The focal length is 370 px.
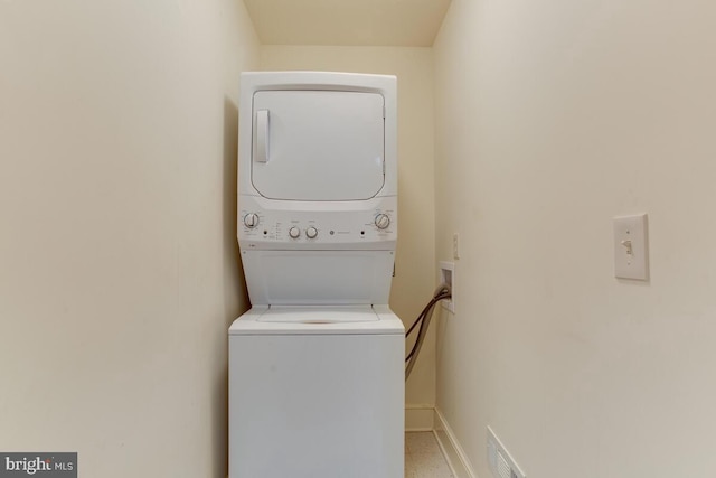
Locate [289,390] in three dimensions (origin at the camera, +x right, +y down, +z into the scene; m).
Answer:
(-0.25, 0.55, 1.36)

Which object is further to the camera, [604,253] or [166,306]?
[166,306]

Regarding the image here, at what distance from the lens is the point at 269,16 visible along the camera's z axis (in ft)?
6.59

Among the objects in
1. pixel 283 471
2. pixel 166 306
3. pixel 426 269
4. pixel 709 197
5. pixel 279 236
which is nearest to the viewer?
pixel 709 197

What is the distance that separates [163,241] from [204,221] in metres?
0.32

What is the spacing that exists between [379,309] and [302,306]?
36cm

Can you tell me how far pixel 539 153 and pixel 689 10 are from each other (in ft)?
1.57

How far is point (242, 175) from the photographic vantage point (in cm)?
159

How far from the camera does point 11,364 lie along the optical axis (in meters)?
0.58

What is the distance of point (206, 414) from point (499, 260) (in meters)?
1.19

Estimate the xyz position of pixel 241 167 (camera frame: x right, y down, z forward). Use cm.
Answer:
(-50, -31, 159)

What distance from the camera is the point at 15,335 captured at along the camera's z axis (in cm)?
59

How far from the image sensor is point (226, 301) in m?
1.59

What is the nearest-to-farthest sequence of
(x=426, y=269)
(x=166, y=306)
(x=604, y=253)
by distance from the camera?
(x=604, y=253)
(x=166, y=306)
(x=426, y=269)

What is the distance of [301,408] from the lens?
4.45 feet

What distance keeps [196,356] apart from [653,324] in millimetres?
1251

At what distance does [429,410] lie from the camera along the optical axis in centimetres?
225

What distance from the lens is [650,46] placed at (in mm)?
657

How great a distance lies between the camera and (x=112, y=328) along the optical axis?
2.69 ft

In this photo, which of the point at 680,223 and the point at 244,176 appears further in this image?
the point at 244,176

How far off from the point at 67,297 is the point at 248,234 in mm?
894

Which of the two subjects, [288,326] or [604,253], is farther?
[288,326]

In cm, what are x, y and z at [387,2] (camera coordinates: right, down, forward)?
(15, -120, 189)
